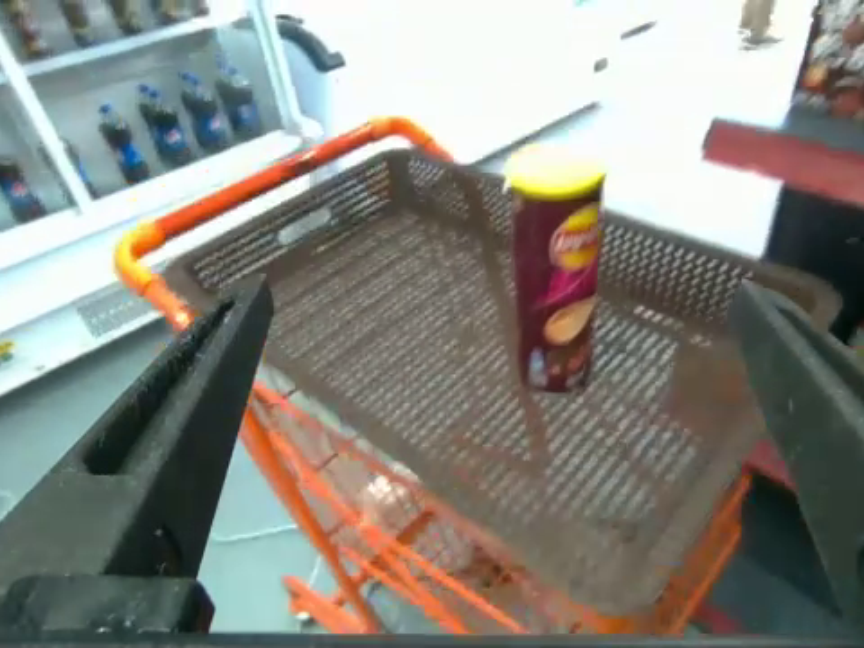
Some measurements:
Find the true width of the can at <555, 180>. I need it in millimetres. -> Best guess: 62 mm.
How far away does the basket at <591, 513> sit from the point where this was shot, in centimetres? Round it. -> Around 44 cm.
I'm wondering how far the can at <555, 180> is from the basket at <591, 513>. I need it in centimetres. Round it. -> roughly 24 cm
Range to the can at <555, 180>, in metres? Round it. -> Approximately 0.39 m.
